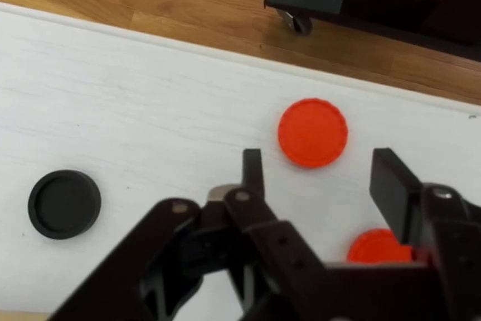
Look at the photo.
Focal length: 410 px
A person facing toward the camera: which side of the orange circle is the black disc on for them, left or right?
right
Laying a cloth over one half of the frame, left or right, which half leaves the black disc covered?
left
